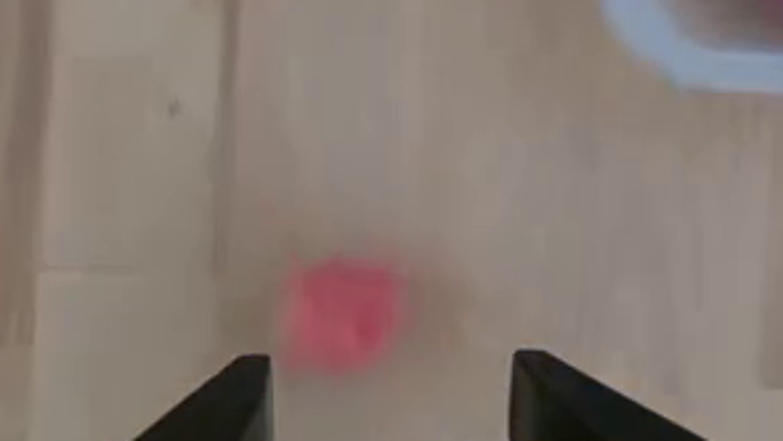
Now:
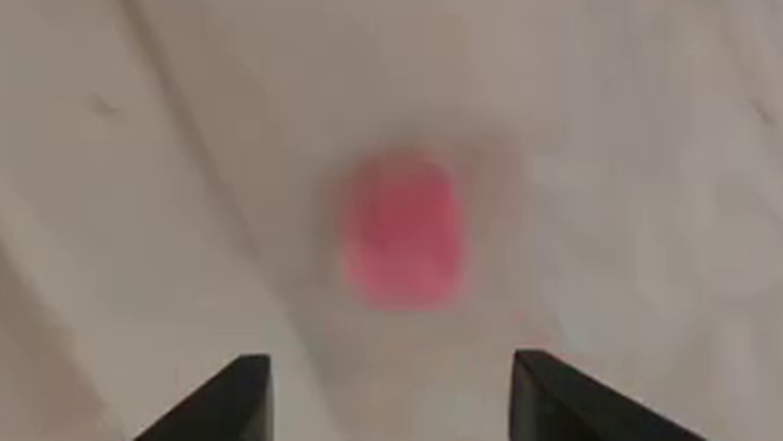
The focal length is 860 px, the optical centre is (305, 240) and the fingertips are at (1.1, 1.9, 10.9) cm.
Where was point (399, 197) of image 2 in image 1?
[347, 274]
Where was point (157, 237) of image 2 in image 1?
[156, 228]
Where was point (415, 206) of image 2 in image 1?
[357, 283]
